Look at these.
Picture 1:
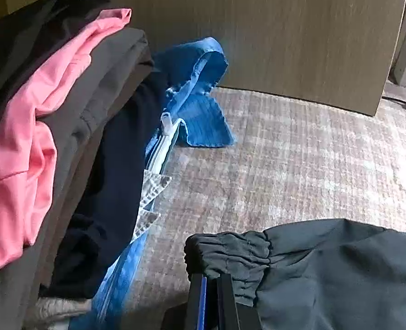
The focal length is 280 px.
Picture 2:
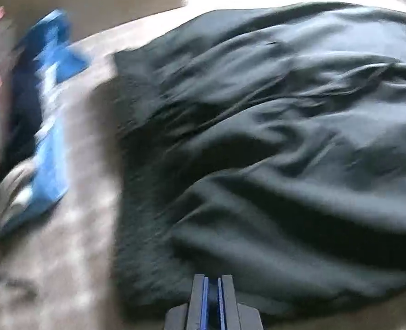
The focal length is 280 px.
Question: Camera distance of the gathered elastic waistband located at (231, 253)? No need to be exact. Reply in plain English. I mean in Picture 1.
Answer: The camera is separated from the gathered elastic waistband located at (231, 253) by 16 centimeters.

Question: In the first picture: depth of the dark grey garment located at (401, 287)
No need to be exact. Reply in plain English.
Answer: From the lens, the dark grey garment located at (401, 287) is about 14 centimeters away.

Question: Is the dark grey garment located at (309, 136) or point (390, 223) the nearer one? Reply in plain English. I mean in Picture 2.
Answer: Of the dark grey garment located at (309, 136) and point (390, 223), nearest the camera position is point (390, 223).

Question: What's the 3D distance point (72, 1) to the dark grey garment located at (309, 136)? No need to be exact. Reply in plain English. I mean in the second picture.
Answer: The segment joining point (72, 1) and the dark grey garment located at (309, 136) has a length of 40 centimeters.

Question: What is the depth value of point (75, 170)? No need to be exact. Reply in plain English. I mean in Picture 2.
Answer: The image puts point (75, 170) at a depth of 26 centimeters.

